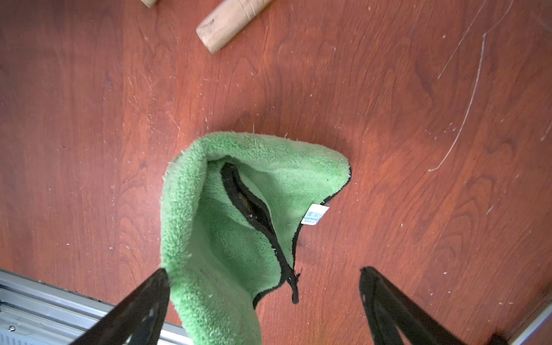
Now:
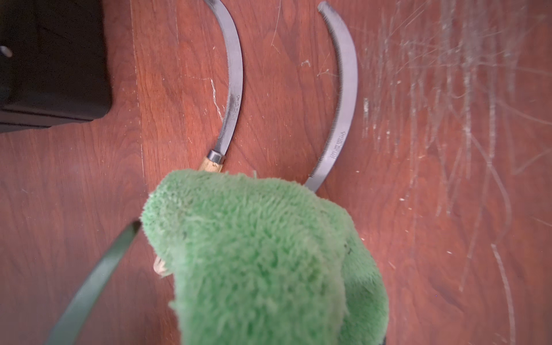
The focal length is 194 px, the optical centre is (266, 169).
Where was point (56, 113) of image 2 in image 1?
out of view
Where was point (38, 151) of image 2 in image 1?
out of view
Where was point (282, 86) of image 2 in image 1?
out of view
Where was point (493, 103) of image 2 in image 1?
out of view
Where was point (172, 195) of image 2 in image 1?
moved
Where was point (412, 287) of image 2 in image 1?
[398, 69]
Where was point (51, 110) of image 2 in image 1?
out of view
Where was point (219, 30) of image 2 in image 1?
out of view
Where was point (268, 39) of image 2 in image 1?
out of view
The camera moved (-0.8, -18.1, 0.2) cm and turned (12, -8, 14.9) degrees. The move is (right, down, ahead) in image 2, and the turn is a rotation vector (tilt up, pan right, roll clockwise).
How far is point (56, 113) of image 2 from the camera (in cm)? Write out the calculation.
Same point in image 1: out of view, so can't triangulate
Estimated depth: about 19.0 cm
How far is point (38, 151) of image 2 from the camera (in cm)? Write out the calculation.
Same point in image 1: out of view, so can't triangulate
Estimated depth: about 26.1 cm
